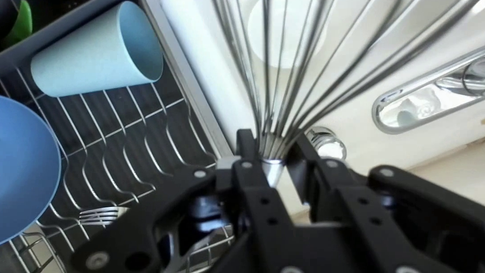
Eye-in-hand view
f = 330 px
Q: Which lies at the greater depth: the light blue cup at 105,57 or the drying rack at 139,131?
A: The drying rack
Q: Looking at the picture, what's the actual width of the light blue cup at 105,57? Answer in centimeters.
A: Approx. 6.9 cm
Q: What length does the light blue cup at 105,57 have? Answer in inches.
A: Approx. 5.5 in
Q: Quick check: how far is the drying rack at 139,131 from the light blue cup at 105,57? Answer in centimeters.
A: Approx. 13.0 cm
